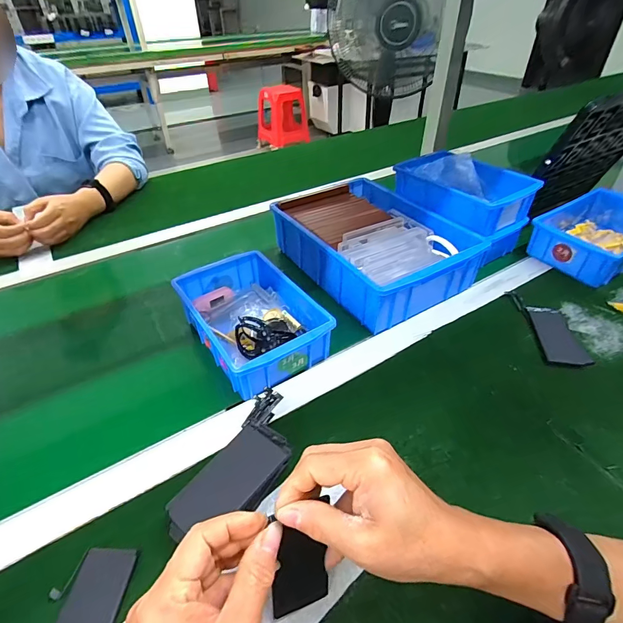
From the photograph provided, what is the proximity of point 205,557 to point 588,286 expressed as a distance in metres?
0.65

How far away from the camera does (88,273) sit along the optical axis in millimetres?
625

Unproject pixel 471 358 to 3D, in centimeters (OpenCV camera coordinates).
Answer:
(20.1, 6.0, 48.0)

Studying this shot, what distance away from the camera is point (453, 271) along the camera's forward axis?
20.73 inches

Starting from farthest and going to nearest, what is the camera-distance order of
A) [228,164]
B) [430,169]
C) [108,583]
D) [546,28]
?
[546,28] → [228,164] → [430,169] → [108,583]

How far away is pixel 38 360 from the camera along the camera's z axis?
0.49 metres

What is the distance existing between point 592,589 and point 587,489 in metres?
0.15

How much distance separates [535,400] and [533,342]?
0.323ft

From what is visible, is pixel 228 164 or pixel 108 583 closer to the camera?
pixel 108 583

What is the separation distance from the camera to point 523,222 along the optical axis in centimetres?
61.8

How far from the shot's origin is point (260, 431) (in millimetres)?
354

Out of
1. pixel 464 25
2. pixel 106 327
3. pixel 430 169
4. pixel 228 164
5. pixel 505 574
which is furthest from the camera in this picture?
pixel 228 164

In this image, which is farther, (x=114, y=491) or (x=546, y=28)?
(x=546, y=28)

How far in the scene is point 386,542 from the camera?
0.708 ft

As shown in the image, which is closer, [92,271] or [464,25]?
[92,271]

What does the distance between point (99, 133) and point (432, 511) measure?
101.4cm

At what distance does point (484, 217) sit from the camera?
0.55 metres

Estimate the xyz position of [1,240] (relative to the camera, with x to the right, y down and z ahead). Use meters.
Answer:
(-0.525, -0.120, 0.643)

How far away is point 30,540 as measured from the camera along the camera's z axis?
330 mm

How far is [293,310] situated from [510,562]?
361 millimetres

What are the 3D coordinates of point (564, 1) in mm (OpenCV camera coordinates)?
(970, -1185, 1454)

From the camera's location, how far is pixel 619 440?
1.279 ft

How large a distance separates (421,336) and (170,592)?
1.298 feet
